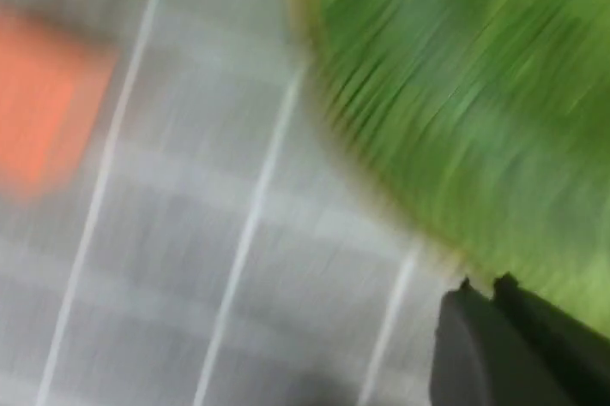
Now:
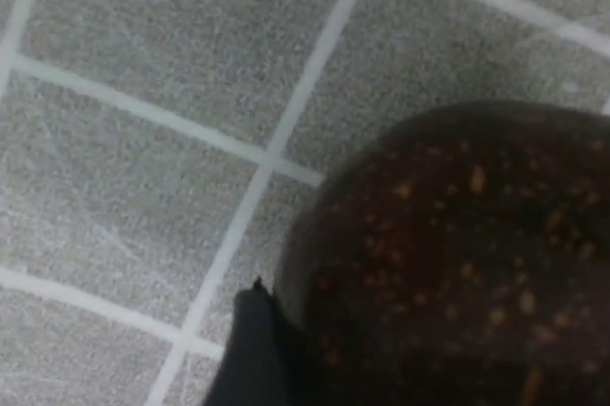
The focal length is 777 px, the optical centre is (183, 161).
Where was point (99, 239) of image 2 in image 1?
out of view
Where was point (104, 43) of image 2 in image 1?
[94, 376]
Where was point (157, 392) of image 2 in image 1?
out of view
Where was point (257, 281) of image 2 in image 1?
out of view
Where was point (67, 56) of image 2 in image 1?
[76, 385]
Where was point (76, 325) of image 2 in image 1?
out of view
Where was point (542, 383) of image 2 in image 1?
out of view
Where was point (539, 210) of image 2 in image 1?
out of view
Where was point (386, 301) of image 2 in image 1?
out of view
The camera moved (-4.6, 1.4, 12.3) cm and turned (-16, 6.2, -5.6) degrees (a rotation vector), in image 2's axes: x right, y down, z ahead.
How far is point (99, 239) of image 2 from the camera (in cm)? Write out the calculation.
Same point in image 1: out of view, so can't triangulate
Depth by eye ≈ 14.1 cm
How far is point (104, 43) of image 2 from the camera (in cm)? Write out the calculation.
Same point in image 1: (94, 376)
Lens distortion: small
Without the rotation = (94, 376) rotated by (16, -6.2, 5.6) degrees = (2, 142)
Shift in x = 2 − 104 = -102 px
Pixels from centre = 2 − 183 = -181 px
Depth = (focal length × move right − pixels from centre × move ahead) / shift = (777 × (-4.6) − (-181) × 12.3) / (-102) = (-3574.2 − (-2226.3)) / (-102) = -1347.9 / (-102) = 13.2 cm
